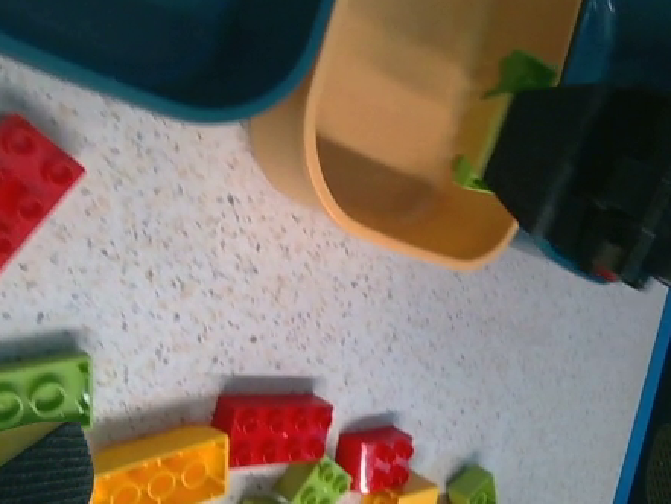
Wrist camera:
Is the tray at (437, 41) to your left, gripper-wise? Format: JSON -> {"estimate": false}
You're trying to reach the green lego at (521, 72). Move left or right? Format: JSON -> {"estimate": "right"}
Along the approach direction, how far must the gripper still advance to reach the tray at (437, 41)? I need it in mm. Format: JSON -> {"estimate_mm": 305}
Tool tip moves 340 mm along its heading. Still short of the green lego at (521, 72) afterwards? Format: JSON -> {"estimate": false}
Homework: in the wrist camera image, how far above or below the gripper axis is the tray at (437, 41)? I need it in mm. Format: JSON Count up as positive. -> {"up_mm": 16}
Tell me whether the green lego at (521, 72) is above or below the gripper axis in the wrist view, and how far. I need it in mm. Format: JSON Positive means up. -> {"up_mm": 20}
